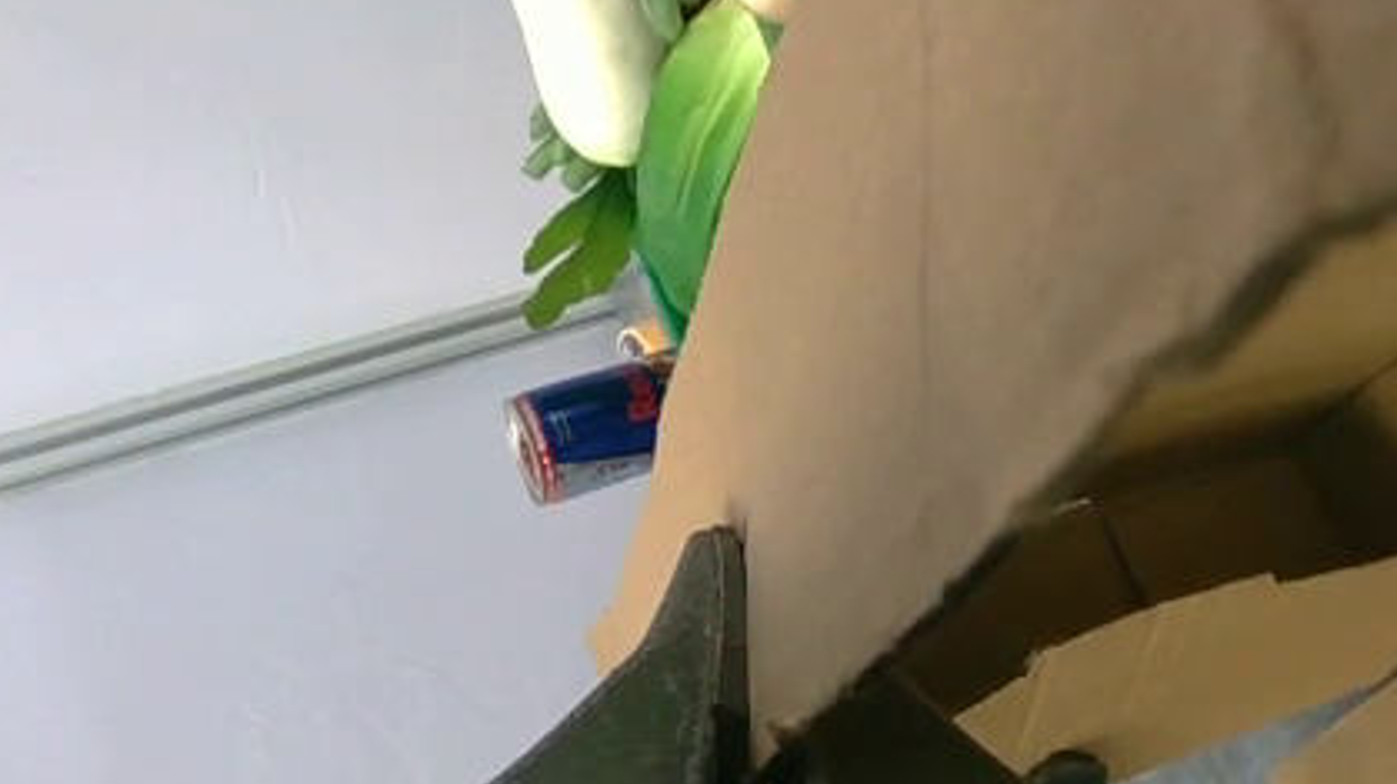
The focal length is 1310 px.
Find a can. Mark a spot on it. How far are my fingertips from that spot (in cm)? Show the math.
Where the fingertips would meet: pixel (758, 572), depth: about 14.9 cm
Can: pixel (588, 428), depth: about 57.4 cm
Ahead = object depth - fingertip depth = 57.4 - 14.9 = 42.5 cm
Right of the fingertips: about -8.1 cm
Down from the fingertips: about -1.1 cm
Distance = sqrt(ahead^2 + right^2 + down^2) = sqrt(42.5^2 + (-8.1)^2 + (-1.1)^2) = 43.3 cm
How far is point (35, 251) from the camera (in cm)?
69.3
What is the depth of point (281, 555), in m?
0.852
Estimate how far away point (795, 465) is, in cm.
11.6
